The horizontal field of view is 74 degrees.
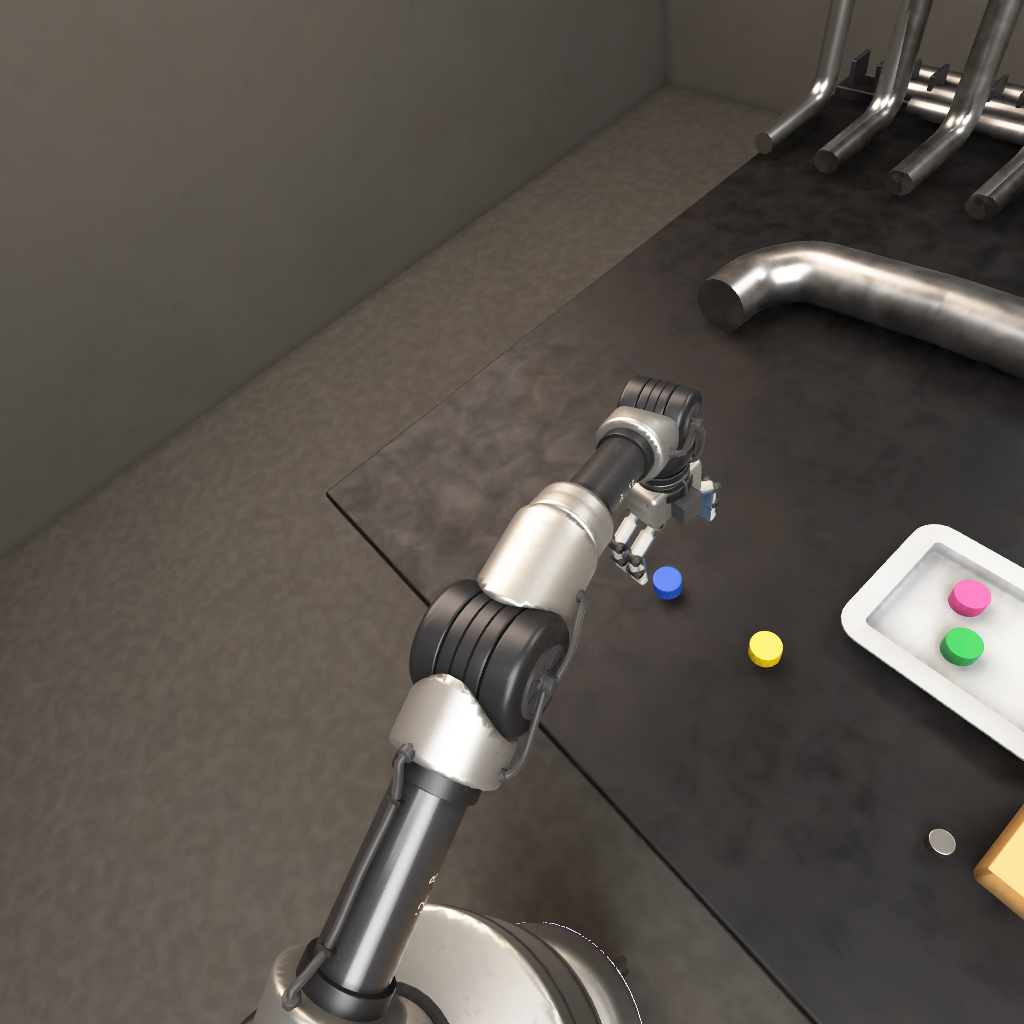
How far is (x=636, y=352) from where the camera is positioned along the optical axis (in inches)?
53.45

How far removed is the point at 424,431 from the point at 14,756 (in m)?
1.783

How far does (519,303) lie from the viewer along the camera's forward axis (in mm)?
2737

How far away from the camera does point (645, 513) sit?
794 mm

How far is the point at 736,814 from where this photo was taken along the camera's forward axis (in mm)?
866

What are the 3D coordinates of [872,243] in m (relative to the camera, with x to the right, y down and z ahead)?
(0.741, -0.552, 1.382)

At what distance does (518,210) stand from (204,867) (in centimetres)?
281.0

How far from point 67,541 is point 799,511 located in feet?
8.530

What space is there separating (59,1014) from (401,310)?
251.0cm

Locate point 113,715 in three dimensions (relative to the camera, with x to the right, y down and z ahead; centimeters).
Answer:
(-123.0, 62.8, 207.6)

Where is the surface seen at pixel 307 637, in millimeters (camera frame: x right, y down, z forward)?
(-632, 388, 2079)

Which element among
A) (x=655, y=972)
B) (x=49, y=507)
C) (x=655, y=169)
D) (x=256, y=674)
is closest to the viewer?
(x=655, y=972)

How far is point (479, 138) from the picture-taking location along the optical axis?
9.541 feet

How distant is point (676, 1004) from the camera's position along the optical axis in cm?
139.1

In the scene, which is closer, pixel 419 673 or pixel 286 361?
pixel 419 673

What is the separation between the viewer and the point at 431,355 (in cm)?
267.9

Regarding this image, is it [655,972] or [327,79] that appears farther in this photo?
[327,79]

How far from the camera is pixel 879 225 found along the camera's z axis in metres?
1.407

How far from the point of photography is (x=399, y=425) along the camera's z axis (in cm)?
250.1

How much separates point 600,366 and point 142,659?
1768 mm

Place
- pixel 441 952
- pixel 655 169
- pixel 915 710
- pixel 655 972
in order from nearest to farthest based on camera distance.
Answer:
pixel 441 952 < pixel 915 710 < pixel 655 972 < pixel 655 169

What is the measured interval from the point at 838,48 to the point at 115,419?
2576 mm

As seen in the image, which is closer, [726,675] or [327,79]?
[726,675]
